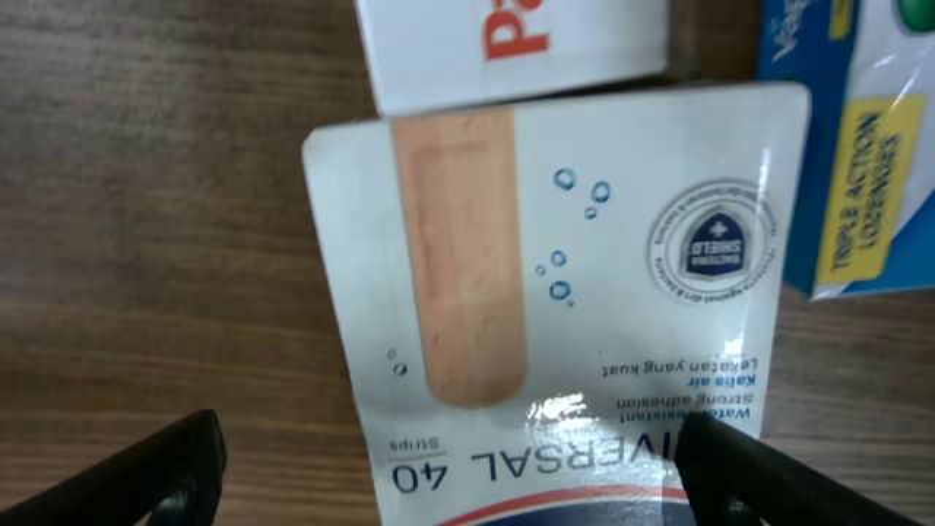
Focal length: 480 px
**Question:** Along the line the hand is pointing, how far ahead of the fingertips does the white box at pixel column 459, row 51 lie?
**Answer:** around 2.1 cm

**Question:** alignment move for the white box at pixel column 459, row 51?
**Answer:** left by 0.1 cm, then up by 7.0 cm

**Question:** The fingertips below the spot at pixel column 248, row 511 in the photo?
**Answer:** no

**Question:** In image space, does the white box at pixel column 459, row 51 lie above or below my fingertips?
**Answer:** above

